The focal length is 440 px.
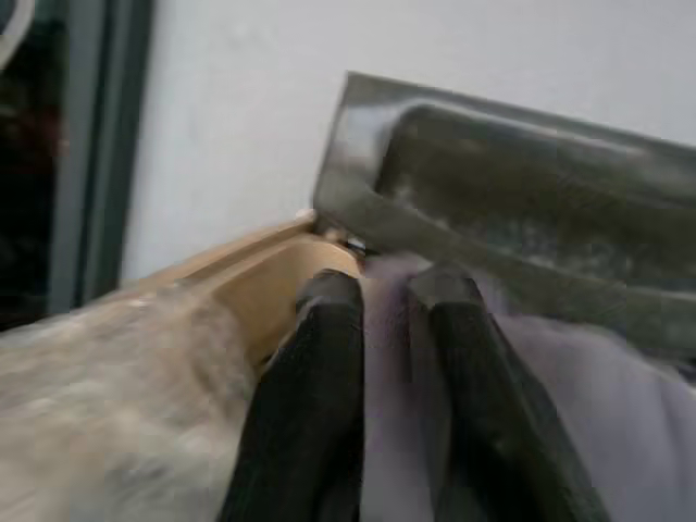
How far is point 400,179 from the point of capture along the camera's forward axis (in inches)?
15.70

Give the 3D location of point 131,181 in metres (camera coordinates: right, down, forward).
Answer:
(-0.322, -0.111, 0.652)

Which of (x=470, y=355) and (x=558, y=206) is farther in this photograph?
(x=558, y=206)

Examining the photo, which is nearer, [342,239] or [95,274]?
[342,239]

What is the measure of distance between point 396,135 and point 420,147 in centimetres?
2.5

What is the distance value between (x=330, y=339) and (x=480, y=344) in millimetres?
22

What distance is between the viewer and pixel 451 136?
38.1 centimetres

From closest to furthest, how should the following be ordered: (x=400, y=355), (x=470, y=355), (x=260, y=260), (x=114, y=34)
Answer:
(x=470, y=355), (x=400, y=355), (x=260, y=260), (x=114, y=34)

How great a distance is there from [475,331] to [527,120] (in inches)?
13.67

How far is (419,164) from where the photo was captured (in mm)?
393

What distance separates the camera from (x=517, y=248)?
1.237 ft

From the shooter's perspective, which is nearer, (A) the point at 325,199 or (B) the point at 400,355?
(B) the point at 400,355

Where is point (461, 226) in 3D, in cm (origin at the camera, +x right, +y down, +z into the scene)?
(10.0, -2.6, 38.7)

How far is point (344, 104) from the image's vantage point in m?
0.417

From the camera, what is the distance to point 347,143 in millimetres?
412

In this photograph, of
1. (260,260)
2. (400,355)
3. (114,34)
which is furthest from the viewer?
(114,34)

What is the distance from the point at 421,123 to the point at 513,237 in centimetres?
12.8

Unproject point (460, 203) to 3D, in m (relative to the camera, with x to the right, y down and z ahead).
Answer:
(0.098, -0.046, 0.386)

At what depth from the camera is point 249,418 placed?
60mm

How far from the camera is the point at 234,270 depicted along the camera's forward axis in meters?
0.317

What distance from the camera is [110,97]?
595mm

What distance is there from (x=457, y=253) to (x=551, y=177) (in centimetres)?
9.8

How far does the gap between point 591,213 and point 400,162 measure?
0.534 feet
